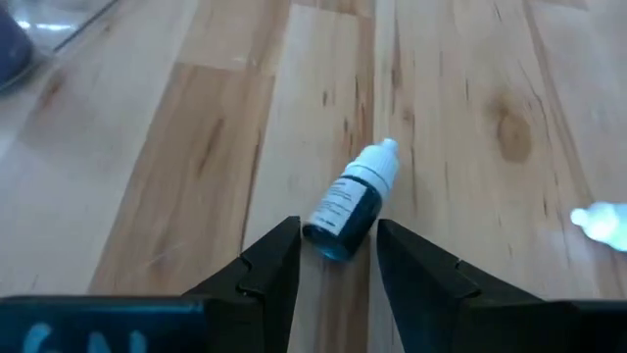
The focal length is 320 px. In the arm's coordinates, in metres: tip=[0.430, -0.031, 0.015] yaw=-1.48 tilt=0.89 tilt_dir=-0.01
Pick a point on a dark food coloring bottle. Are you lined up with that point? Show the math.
Dark food coloring bottle: pixel (352, 207)
Where the gripper would land if lowered vertically: (345, 234)
Offset right in the picture ≈ 0.000 m
Offset up in the picture ≈ 0.005 m
Picture right, in the arm's axes = (cos(yaw), sin(yaw)) = (cos(-1.48), sin(-1.48)) = (0.091, -0.996)
Picture up, in the arm's axes = (-sin(yaw), cos(yaw)) = (0.996, 0.091)
Move = offset right × picture right + offset up × picture up = 0.000 × (0.091, -0.996) + 0.005 × (0.996, 0.091) = (0.005, 0.000) m
New position = tip + move = (0.430, -0.031) + (0.005, 0.000) = (0.435, -0.031) m
Length of the move = √(0.005² + 0.000²) = 0.005 m
Lined up (within 0.02 m)? 0.005 < 0.02, so yes
